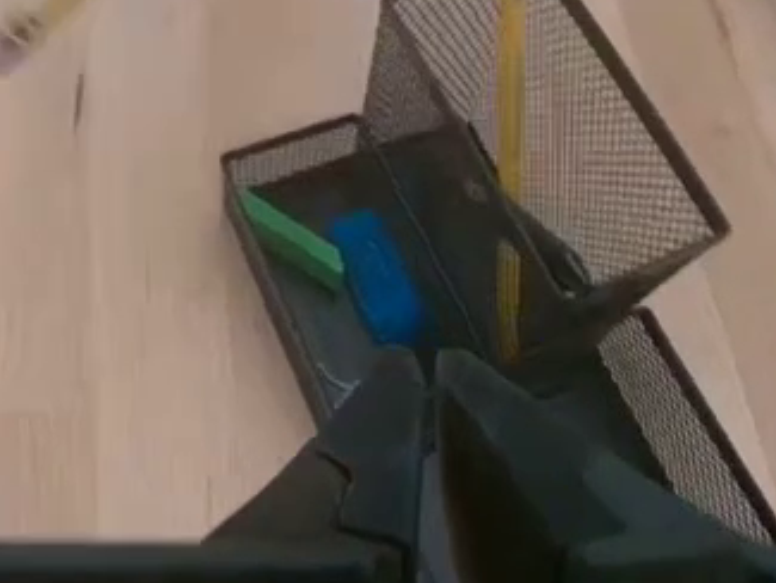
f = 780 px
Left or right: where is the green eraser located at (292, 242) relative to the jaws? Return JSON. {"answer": "left"}
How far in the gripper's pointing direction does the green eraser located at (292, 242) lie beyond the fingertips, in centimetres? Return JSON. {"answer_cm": 15.6}
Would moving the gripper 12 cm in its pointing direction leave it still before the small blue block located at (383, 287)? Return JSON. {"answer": true}
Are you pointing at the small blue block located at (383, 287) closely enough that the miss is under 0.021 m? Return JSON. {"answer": false}
